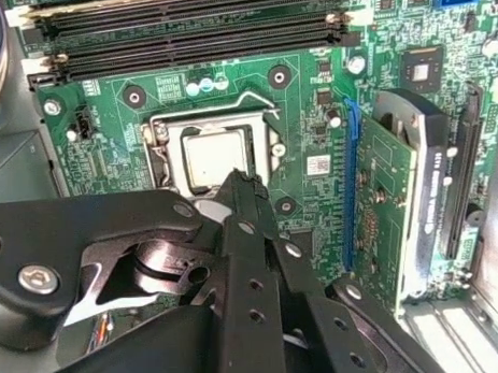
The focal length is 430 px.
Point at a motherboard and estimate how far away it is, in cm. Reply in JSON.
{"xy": [354, 88], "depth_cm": 21.9}
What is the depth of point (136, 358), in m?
0.071
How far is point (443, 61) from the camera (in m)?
0.212
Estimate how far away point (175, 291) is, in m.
0.114
